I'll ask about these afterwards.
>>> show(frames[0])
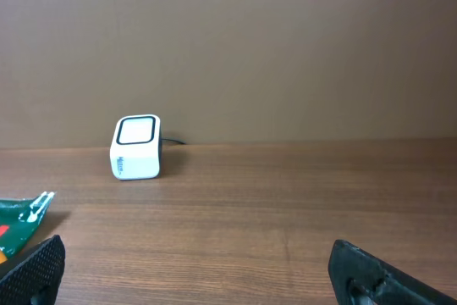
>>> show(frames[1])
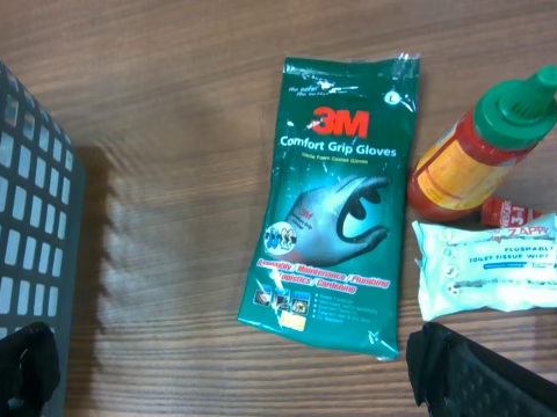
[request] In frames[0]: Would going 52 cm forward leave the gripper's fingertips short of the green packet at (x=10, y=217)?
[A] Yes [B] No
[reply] B
